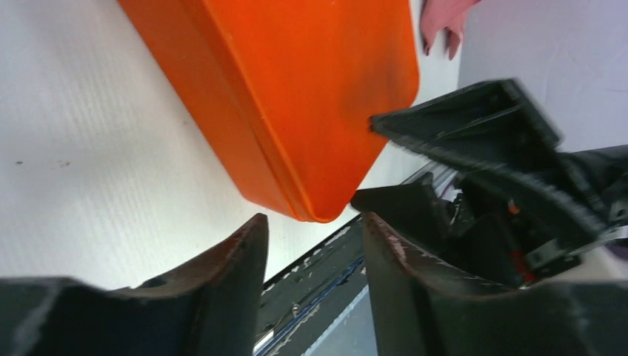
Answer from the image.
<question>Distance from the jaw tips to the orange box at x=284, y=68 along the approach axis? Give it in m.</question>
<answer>0.063 meters</answer>
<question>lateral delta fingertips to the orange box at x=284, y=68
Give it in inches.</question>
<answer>left 0.6 inches</answer>
